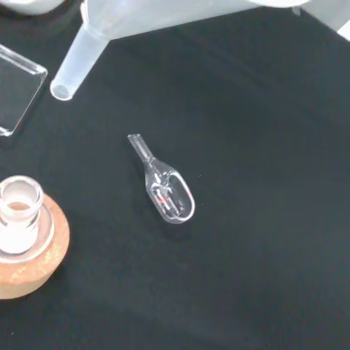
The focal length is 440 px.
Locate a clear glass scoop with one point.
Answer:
(167, 192)

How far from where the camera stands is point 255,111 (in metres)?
0.62

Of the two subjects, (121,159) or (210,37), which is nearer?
(121,159)

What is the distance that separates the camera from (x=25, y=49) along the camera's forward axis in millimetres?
460

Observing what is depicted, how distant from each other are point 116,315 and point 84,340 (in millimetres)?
32

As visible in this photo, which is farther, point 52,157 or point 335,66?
point 335,66

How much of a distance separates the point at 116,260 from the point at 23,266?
0.10m

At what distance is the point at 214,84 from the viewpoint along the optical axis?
0.60 metres

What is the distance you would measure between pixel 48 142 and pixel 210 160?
0.19 meters

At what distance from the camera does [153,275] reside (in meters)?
0.39

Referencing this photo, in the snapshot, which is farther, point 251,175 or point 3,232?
point 251,175

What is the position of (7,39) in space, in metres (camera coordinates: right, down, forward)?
(-0.166, -0.135, 0.454)

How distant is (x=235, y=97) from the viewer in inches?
24.19

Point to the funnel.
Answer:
(87,44)

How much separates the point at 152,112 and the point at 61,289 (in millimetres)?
235

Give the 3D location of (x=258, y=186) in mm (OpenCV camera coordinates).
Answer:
(101, 15, 535)

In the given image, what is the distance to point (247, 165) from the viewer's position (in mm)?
547

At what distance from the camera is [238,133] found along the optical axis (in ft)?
1.88

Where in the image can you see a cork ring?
(12, 230)

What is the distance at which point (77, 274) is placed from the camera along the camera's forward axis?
35.9 cm
